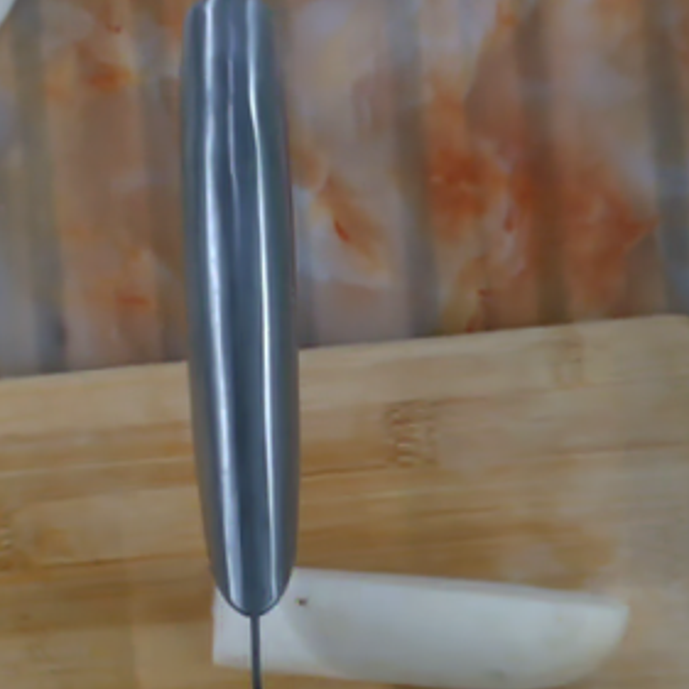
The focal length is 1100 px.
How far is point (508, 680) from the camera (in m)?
0.315
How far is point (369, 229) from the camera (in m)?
0.354
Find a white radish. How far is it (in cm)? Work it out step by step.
Location: (361, 626)
Edges: (438, 688), (447, 578)
Size in pixels = √((447 - 438)² + (688 - 578)²) = 110 px
Actual size ≈ 3.1 cm
Depth = focal length · actual size / size in pixels = 1100 · 3.1 / 110 = 31.0 cm
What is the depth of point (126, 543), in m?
0.337
